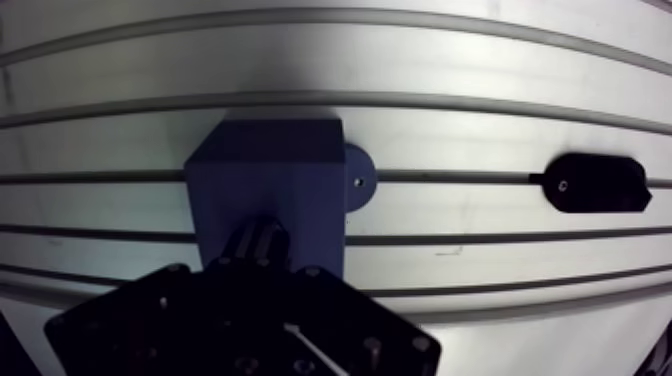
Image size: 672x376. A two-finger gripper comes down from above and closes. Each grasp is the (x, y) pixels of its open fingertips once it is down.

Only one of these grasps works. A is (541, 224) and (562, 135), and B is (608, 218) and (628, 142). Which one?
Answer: B

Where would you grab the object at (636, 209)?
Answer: [[590, 217], [607, 148]]

